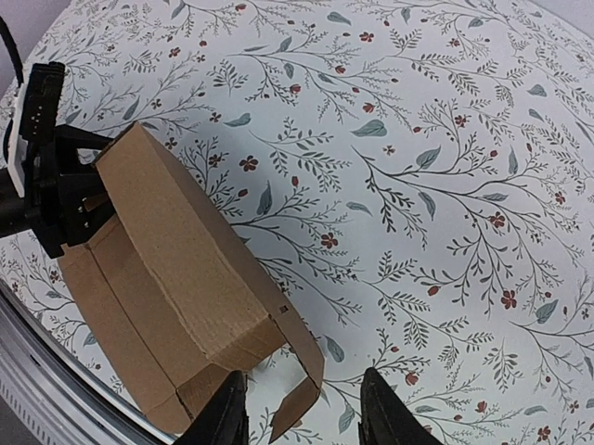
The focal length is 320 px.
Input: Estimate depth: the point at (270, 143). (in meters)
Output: 0.298 meters
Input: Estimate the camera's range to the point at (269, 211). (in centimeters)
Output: 28.4 centimeters
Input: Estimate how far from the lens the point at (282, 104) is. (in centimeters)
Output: 30.6 centimeters
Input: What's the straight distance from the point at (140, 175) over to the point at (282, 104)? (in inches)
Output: 6.5 inches
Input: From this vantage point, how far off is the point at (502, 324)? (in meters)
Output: 0.239 meters
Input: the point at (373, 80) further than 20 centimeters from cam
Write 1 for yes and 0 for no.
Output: 1
